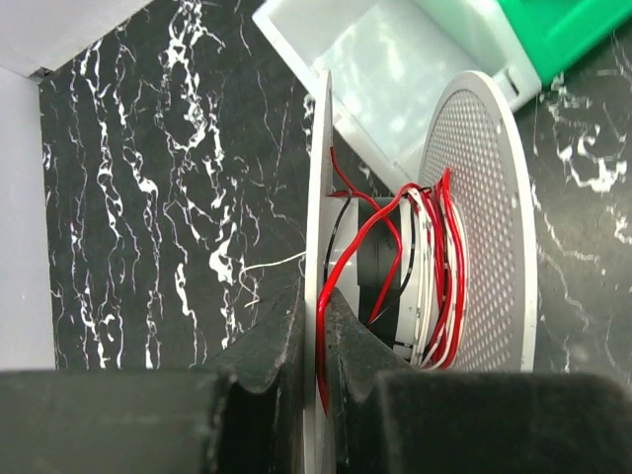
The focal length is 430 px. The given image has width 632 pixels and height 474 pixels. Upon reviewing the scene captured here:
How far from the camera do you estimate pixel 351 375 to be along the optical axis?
0.071 metres

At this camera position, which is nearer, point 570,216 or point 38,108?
point 570,216

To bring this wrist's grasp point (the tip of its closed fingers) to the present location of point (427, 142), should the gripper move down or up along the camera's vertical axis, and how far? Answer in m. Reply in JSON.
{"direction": "up", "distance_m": 0.068}

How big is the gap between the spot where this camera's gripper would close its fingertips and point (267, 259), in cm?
24.2

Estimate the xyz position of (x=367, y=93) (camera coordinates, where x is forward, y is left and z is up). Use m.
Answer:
(0.366, -0.045, 0.123)

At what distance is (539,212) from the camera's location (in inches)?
11.56

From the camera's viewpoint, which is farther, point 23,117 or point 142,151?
point 23,117

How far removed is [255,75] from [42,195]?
0.343 meters

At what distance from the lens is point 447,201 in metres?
0.177

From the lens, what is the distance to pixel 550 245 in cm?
28.8

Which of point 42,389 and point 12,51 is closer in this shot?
point 42,389

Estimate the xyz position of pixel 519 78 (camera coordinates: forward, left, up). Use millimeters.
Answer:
(274, -133, 103)

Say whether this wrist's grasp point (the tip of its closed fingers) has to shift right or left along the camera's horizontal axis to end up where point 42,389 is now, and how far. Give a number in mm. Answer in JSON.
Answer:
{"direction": "left", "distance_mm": 20}

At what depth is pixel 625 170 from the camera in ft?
0.901

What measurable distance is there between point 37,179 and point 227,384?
0.648 metres

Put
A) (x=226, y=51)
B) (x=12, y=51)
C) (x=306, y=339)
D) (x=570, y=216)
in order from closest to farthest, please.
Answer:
(x=306, y=339), (x=570, y=216), (x=226, y=51), (x=12, y=51)

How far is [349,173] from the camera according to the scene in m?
0.363

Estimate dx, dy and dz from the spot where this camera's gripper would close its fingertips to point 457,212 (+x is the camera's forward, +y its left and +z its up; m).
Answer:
(0.025, -0.059, 0.029)

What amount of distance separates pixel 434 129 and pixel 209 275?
0.273 meters

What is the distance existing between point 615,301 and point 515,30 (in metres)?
0.181

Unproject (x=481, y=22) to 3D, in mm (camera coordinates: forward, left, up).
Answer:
(271, -106, 138)

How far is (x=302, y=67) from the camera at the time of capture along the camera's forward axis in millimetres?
307

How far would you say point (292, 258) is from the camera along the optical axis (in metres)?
0.376

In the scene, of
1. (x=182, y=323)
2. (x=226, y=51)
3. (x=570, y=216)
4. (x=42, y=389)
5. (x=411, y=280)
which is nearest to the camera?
(x=42, y=389)

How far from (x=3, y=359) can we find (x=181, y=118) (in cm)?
34.3

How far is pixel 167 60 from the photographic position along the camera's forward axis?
490mm
